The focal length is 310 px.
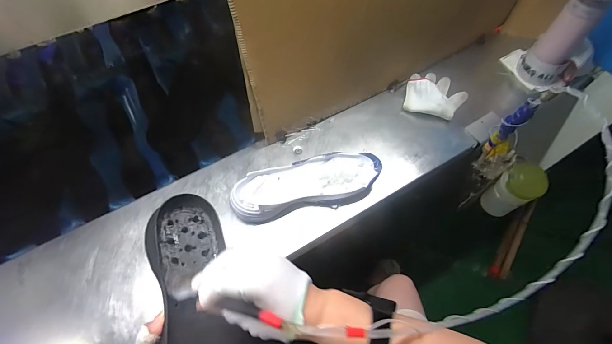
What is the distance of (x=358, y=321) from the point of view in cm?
30.6

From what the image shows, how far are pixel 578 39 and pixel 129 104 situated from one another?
0.99 metres

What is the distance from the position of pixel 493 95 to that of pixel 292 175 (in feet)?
1.74

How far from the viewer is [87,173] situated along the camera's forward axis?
0.64 metres

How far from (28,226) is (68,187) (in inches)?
3.73

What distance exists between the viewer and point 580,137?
2.906ft

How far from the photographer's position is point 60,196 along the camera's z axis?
2.034 ft

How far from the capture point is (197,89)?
0.66 metres

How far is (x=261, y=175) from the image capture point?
56.9cm

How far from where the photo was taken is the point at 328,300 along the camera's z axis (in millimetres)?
321

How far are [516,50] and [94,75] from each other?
1.06 m

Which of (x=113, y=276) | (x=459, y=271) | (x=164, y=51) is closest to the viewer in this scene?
(x=113, y=276)

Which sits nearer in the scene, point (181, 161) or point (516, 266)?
point (181, 161)

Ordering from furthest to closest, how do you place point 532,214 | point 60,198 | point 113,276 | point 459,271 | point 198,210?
point 532,214, point 459,271, point 60,198, point 113,276, point 198,210

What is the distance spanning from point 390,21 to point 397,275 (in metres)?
0.58

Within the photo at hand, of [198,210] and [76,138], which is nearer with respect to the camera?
[198,210]

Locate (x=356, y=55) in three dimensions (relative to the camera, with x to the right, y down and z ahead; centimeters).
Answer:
(11.0, -25.3, 67.1)

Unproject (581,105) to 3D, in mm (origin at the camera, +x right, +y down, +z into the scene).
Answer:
(766, -184, 861)

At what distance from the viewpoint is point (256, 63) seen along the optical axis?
0.71m

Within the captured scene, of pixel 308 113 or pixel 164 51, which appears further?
pixel 164 51

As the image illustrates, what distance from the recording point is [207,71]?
25.60 inches

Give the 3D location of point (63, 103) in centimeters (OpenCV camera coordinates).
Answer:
(-47.1, -13.3, 60.1)

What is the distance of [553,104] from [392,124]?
16.97 inches
